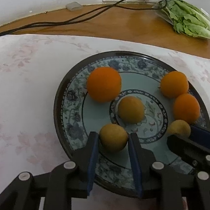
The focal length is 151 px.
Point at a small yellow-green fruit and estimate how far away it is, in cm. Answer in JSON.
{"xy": [114, 138], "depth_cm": 11.5}
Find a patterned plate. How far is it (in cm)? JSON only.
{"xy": [67, 102], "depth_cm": 14.2}
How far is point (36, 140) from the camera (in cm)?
12.4
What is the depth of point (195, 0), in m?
0.481
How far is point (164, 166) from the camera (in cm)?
7.6
